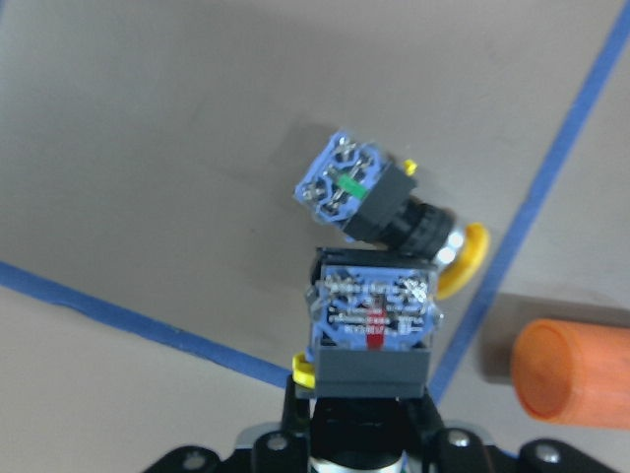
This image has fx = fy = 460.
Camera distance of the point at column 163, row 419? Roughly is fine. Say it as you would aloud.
twenty-one centimetres

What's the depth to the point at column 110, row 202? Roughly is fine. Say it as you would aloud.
nineteen centimetres

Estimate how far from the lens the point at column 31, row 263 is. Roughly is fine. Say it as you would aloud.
nineteen centimetres

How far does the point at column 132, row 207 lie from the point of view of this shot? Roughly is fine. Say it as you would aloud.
nineteen centimetres

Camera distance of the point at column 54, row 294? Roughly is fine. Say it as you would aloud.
nineteen centimetres

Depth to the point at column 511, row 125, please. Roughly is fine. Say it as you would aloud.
twenty centimetres

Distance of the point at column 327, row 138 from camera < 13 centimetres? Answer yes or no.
no

